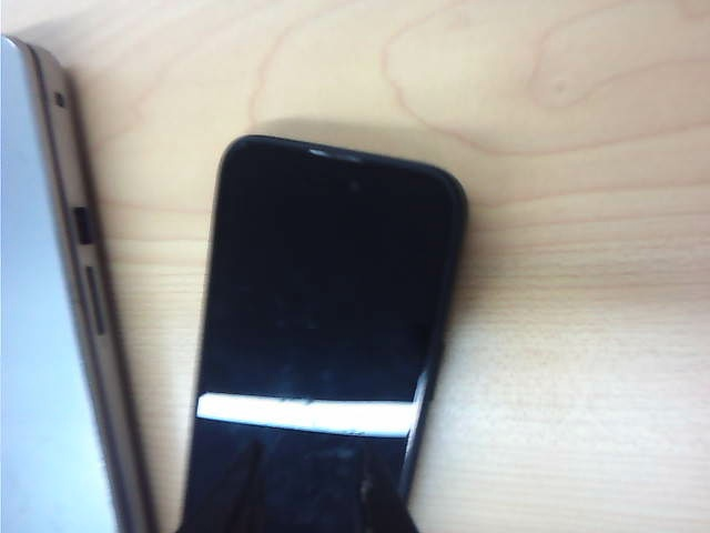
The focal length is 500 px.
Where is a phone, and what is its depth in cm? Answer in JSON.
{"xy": [336, 241], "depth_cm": 15.2}
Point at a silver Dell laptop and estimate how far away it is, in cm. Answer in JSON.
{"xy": [72, 472], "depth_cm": 19.2}
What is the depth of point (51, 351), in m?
0.186
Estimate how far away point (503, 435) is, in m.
0.158
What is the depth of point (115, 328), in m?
0.192
